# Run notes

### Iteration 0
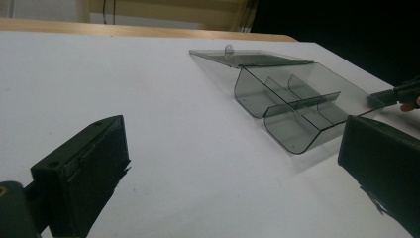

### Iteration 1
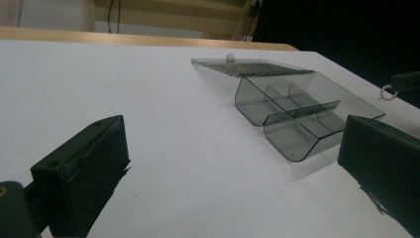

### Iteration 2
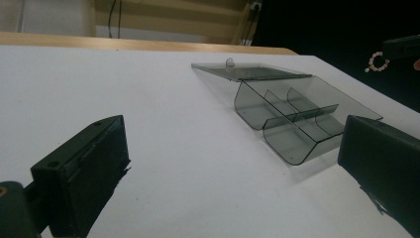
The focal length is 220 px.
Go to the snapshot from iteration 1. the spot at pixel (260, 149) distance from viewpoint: 24 cm
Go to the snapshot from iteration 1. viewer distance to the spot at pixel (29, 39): 33 cm
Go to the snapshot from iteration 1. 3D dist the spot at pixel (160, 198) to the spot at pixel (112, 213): 3 cm
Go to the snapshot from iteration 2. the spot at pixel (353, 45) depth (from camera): 101 cm
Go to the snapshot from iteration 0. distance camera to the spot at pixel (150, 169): 17 cm
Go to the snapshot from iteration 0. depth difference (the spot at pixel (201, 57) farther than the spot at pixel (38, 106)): 16 cm
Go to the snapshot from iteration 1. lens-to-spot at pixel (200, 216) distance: 16 cm
